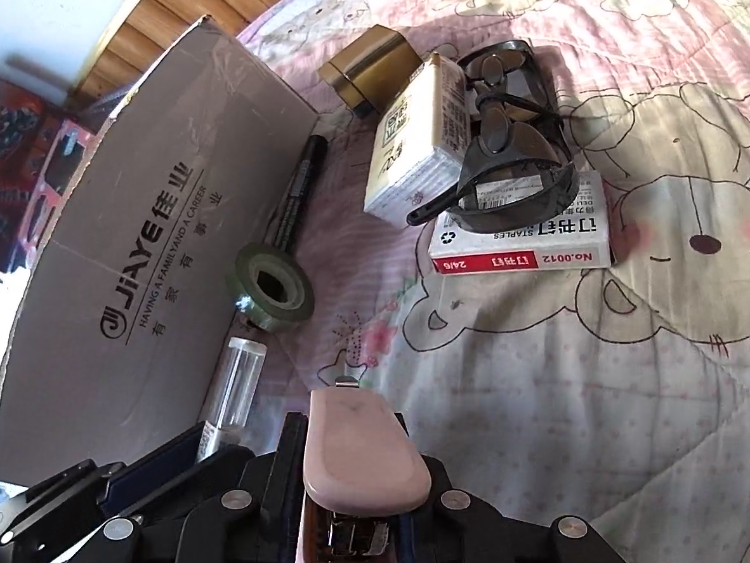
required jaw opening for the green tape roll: 4.7 centimetres
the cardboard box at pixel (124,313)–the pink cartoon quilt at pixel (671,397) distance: 24.1 centimetres
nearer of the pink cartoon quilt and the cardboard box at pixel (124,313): The pink cartoon quilt
